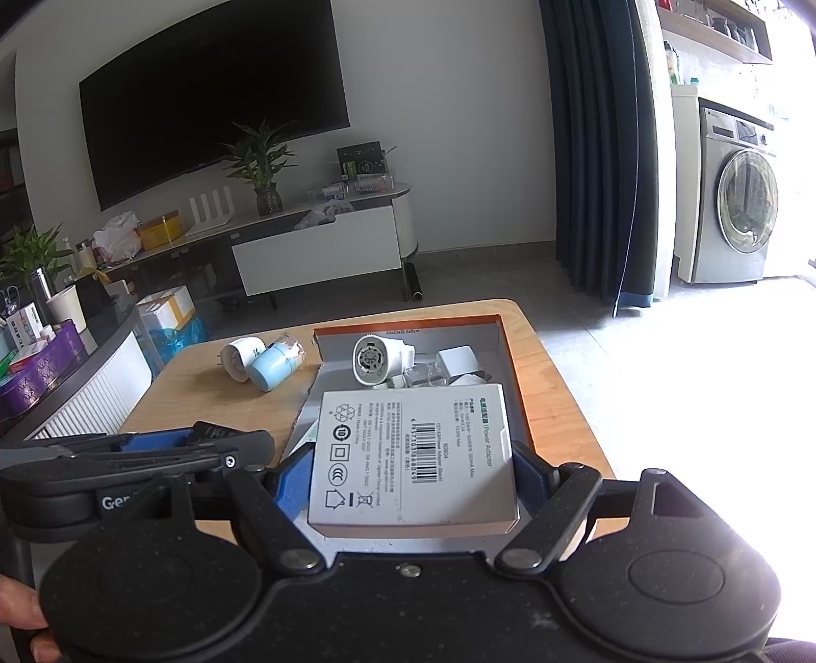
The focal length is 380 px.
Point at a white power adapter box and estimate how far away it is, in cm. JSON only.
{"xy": [406, 463], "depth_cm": 11.6}
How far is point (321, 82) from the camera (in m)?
1.26
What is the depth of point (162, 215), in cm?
145.6
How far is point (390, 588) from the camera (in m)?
0.05
